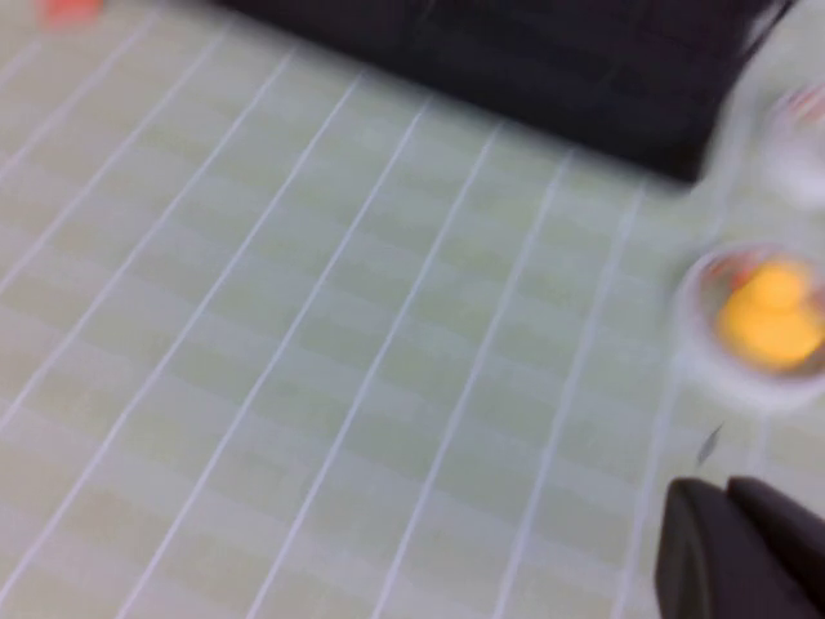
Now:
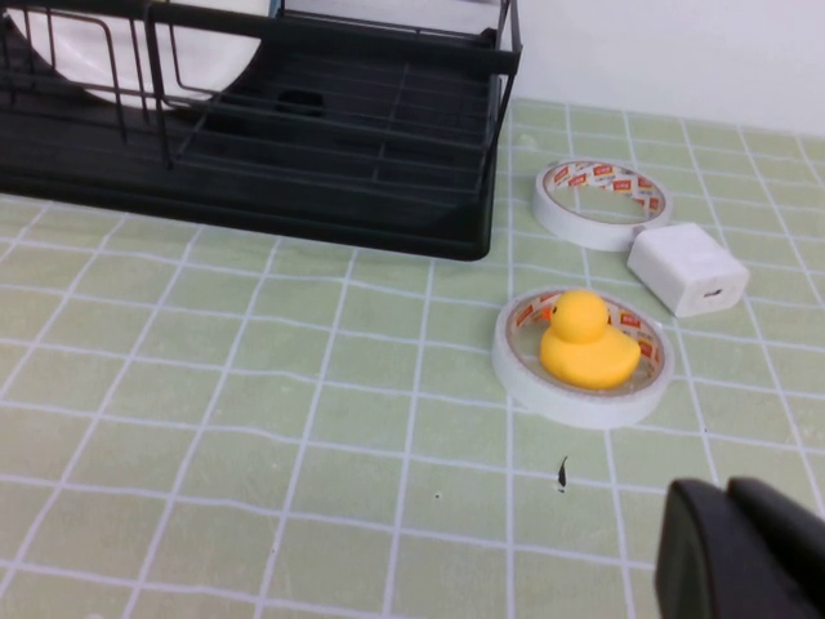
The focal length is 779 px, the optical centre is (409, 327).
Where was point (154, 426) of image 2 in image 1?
[357, 309]
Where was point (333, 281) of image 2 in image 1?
[536, 193]
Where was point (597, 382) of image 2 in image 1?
[768, 361]
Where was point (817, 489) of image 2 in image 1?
out of view
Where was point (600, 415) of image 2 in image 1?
[763, 395]
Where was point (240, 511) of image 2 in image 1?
[418, 405]
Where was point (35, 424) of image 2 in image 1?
[263, 285]
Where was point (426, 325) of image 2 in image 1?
[615, 259]
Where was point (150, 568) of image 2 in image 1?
[341, 437]
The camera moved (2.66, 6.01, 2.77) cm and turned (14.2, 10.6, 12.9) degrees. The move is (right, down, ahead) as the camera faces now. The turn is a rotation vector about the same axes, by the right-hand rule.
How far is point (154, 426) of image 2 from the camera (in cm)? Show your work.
In image 1: (357, 309)
Lens distortion: small
Without the rotation = (357, 309) rotated by (-14.2, -10.6, -12.9) degrees = (225, 536)
Shift in y = 536 - 426 = 110 px
Pixels from centre = 536 - 327 = 209 px
Depth = (focal length · move down - pixels from centre · move ahead) / shift = (779 · 6.01 - 209 · 2.77) / 110 = (4681.79 - 578.93) / 110 = 4102.86 / 110 = 37.3 cm
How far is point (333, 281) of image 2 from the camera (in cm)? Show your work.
In image 1: (536, 193)
Lens distortion: small
Without the rotation = (536, 193) rotated by (-14.2, -10.6, -12.9) degrees = (380, 379)
Shift in y = 379 - 281 = 98 px
Pixels from centre = 379 - 327 = 52 px
Depth = (focal length · move down - pixels from centre · move ahead) / shift = (779 · 6.01 - 52 · 2.77) / 98 = (4681.79 - 144.04) / 98 = 4537.75 / 98 = 46.3 cm
